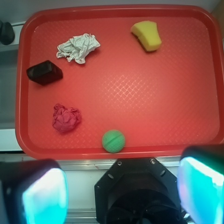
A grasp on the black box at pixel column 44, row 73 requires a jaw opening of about 0.053 metres.
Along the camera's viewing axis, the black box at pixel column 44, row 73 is 0.256 metres out.
